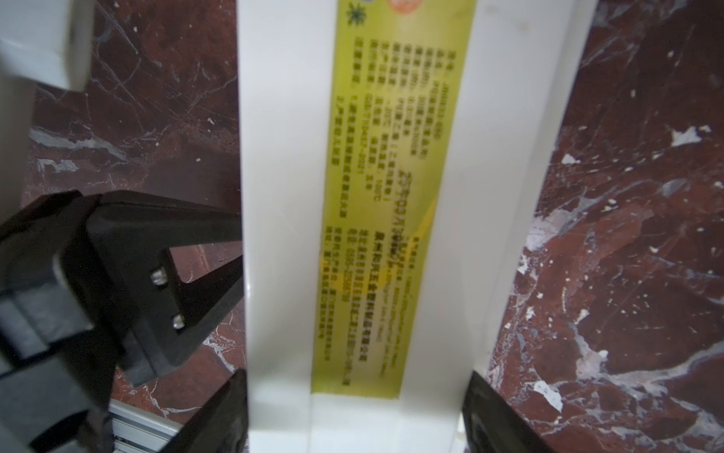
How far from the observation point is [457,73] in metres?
0.07

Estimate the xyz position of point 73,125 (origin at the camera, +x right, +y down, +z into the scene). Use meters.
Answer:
(-0.208, -0.068, 0.182)

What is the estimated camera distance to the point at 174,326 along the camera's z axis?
0.11 m

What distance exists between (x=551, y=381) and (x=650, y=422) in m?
0.07

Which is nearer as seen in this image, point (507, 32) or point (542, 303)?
point (507, 32)

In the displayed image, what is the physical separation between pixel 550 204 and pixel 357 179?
0.440 feet

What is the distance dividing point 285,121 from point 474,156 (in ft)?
0.16

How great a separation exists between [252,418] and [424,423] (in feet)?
0.20

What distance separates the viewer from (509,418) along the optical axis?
0.07m

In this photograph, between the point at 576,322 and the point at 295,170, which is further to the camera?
the point at 576,322

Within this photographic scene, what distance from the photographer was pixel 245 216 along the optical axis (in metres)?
0.07

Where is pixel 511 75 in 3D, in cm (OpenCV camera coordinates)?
(3.7, -3.5, 6.6)

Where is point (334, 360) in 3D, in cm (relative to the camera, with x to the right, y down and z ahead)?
(-0.9, 4.0, 8.4)

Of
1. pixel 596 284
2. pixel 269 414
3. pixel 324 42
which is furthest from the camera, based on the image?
pixel 596 284

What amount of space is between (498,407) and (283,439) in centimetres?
7.0

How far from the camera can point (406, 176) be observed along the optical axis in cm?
7.0

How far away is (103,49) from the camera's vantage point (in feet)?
0.54

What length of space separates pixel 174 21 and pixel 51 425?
189 millimetres

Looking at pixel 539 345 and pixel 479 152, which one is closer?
pixel 479 152

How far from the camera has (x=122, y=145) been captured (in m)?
0.18

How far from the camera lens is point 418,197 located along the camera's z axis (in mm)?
72

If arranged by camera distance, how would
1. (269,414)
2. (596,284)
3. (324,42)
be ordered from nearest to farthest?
(324,42)
(269,414)
(596,284)

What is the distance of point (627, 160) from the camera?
140 millimetres
